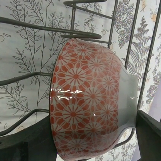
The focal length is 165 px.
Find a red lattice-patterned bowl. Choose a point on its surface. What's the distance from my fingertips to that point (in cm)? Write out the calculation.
Where the fingertips would meet: at (98, 113), depth ≈ 14.9 cm
Red lattice-patterned bowl: at (92, 102), depth ≈ 10.4 cm
Forward = object depth − fingertip depth = 10.4 − 14.9 = -4.5 cm
Right of the fingertips ≈ -0.3 cm
Down from the fingertips ≈ -1.2 cm
Total distance = √(forward² + right² + down²) = √((-4.5)² + (-0.3)² + (-1.2)²) = 4.7 cm
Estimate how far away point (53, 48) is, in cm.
19.3
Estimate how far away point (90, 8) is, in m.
0.210
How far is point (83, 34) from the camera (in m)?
0.213
